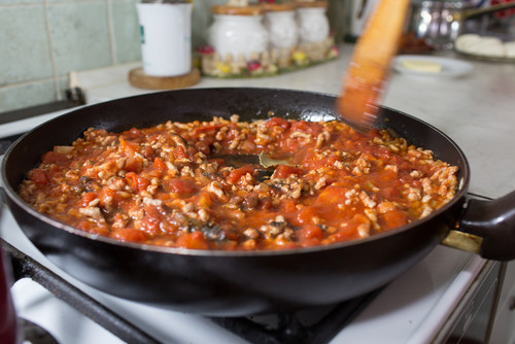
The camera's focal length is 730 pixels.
| viewer distance to the white plate @ [444, 62] | 150.2 cm |
| estimated depth of the jar lid @ [238, 10] | 132.3 cm |
| point [239, 265] distance to camera | 71.8 cm |
| est. distance the jar lid @ [238, 10] to the white canister @ [238, 31] | 3.8 cm |
| camera proximity the white canister @ [238, 31] vs point [304, 258] | point [304, 258] |
| point [202, 278] camera range | 72.4 cm |
| distance the white plate @ [444, 62] to point [304, 258] | 90.6 cm |
| distance from camera to point [217, 291] | 73.0 cm |
